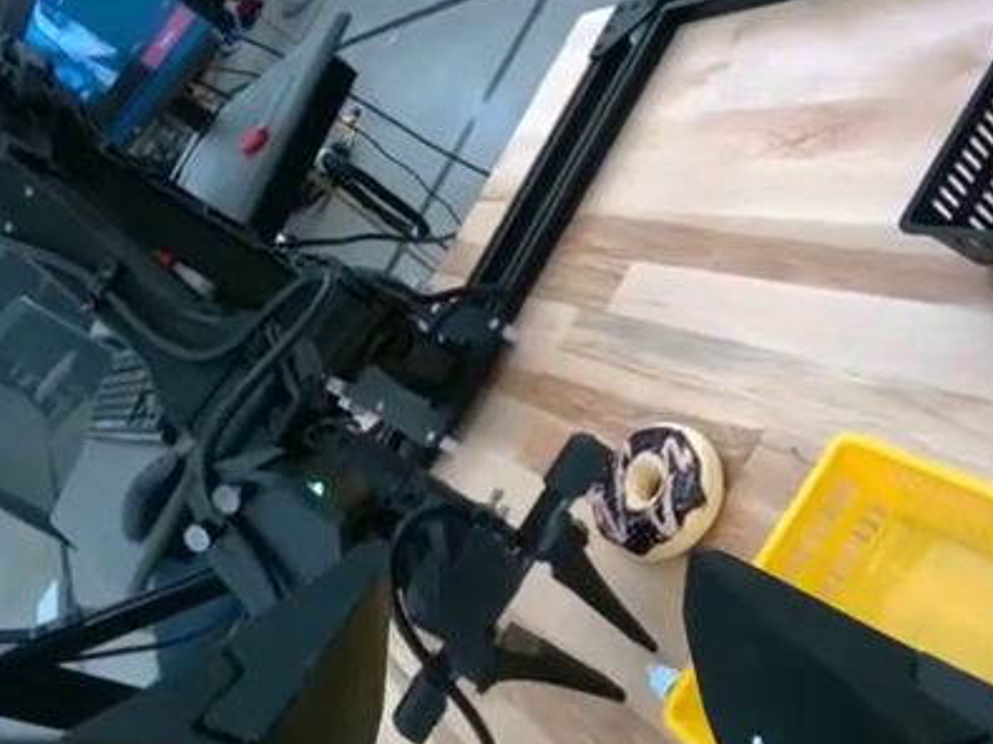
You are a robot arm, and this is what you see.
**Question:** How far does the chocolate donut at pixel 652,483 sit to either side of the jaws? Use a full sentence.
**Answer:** The arm's lateral step to align the jaws with the chocolate donut at pixel 652,483 is 98mm to the right.

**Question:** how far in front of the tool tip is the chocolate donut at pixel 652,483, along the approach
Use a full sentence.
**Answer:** Looking down the gripper's axis, the fingertips are behind the chocolate donut at pixel 652,483 by 340mm.

